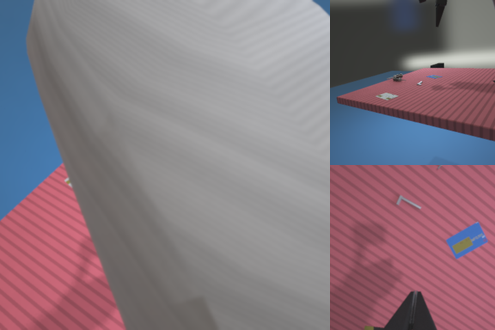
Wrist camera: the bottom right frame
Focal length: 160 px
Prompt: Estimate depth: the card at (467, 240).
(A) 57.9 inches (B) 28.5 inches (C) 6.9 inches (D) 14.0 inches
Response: (D)

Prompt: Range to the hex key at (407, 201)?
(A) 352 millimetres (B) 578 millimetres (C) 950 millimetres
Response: (A)

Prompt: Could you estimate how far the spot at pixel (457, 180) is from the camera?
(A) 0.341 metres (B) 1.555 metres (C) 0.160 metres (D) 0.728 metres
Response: (A)

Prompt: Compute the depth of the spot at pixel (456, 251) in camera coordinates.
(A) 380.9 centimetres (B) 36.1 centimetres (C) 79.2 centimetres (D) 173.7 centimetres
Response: (B)

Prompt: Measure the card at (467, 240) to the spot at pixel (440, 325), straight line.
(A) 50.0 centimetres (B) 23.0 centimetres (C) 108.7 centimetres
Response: (B)

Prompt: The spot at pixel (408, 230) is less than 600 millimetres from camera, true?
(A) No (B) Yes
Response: (B)

